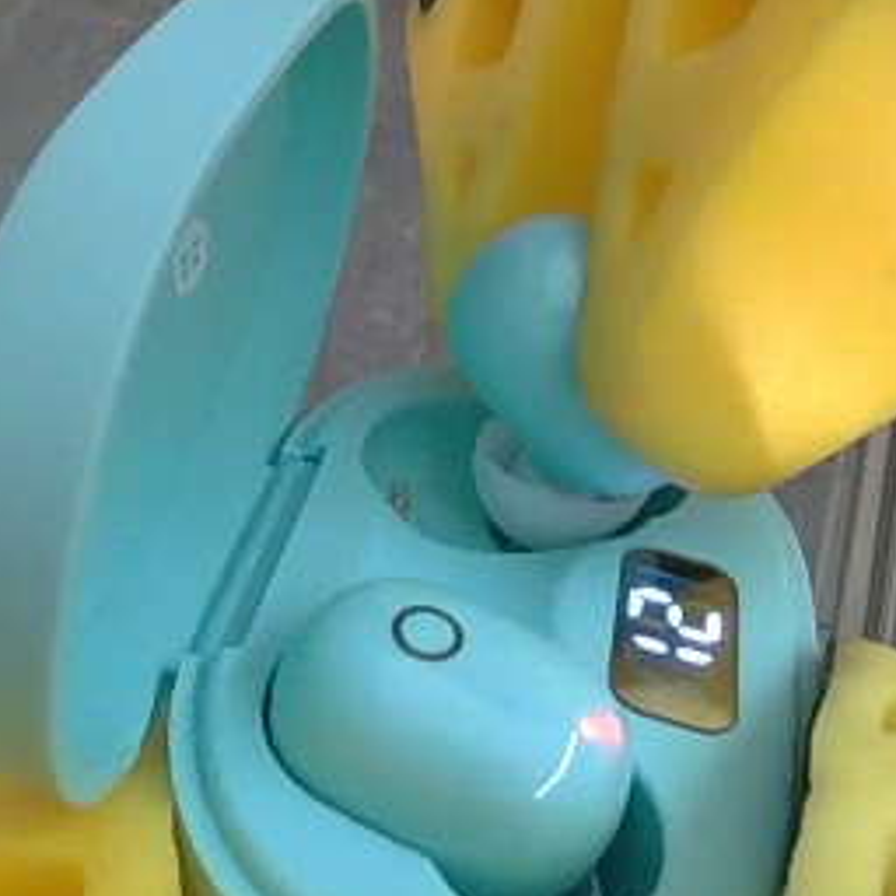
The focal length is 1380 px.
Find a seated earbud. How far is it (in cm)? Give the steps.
Pixel: (425, 715)
Endpoints: (302, 630), (611, 842)
Span in pixels = sqrt((611 - 302)^2 + (842 - 630)^2) = 375 px
Actual span: about 2.0 cm
Depth = focal length * actual span / span in pixels = 1380 * 2.0 / 375 = 7.4 cm
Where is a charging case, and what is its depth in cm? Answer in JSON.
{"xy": [131, 519], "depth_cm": 8.1}
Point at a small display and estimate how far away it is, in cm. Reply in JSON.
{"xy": [673, 659], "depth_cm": 8.7}
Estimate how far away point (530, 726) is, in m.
0.074
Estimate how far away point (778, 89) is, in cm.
7.8
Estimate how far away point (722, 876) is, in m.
0.074
